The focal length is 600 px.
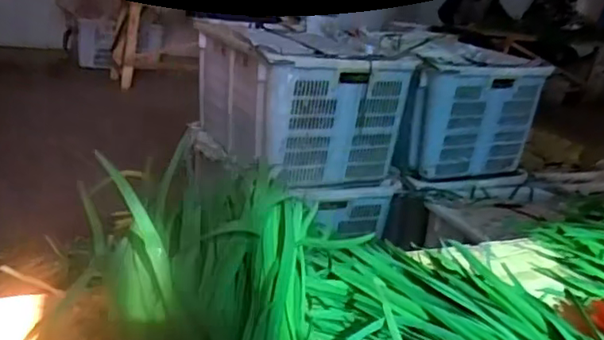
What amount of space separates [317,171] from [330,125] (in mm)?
132

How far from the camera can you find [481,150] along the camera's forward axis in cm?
187.2

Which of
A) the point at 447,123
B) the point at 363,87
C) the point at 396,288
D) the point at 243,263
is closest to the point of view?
the point at 243,263

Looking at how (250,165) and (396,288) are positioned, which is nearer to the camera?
(396,288)

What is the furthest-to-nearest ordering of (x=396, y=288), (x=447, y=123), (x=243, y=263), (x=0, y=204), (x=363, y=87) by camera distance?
(x=0, y=204), (x=447, y=123), (x=363, y=87), (x=396, y=288), (x=243, y=263)

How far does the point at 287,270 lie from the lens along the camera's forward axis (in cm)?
34.1

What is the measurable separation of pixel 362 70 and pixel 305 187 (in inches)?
13.39

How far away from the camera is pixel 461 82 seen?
169.2 cm

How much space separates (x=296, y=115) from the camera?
58.70 inches

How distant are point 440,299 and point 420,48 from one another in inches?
55.62

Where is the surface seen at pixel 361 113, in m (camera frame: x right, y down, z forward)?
(0.159, -0.150, 1.602)

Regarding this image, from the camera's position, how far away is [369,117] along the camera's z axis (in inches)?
63.83

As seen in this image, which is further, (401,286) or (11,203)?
(11,203)

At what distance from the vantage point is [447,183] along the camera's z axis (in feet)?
6.090

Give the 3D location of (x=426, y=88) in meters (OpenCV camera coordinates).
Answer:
(0.363, -0.238, 1.745)

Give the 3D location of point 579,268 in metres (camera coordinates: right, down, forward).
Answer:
(0.354, 0.126, 0.761)

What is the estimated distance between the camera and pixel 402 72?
1.590 m

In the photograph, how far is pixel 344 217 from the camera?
67.77 inches

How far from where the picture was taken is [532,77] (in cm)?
179.9

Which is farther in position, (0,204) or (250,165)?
(0,204)

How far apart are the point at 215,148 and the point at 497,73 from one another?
86.0 centimetres

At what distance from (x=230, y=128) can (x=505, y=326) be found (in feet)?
4.422

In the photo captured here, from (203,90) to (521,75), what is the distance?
0.985m
